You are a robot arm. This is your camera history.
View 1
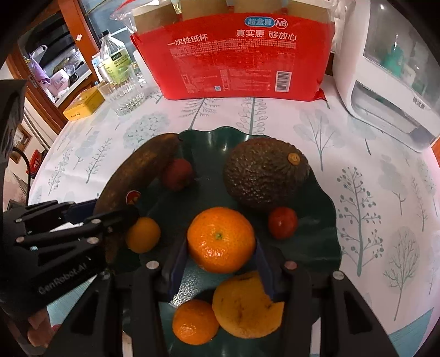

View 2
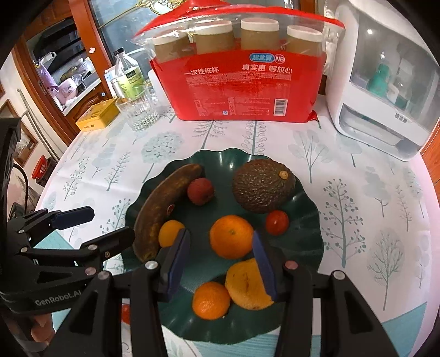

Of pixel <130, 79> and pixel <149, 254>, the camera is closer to pixel <149, 254>.
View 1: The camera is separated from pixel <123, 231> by 12.9 cm.
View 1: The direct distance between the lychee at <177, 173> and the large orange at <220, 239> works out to 8.5 cm.
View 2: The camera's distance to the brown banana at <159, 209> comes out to 18.9 cm.
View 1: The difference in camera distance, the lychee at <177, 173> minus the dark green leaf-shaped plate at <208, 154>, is -2.6 cm.
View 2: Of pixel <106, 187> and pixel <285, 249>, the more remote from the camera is pixel <106, 187>.
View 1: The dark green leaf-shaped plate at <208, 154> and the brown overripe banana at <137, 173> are 8.0 cm apart.
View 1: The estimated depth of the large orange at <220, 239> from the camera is 9.5 cm.
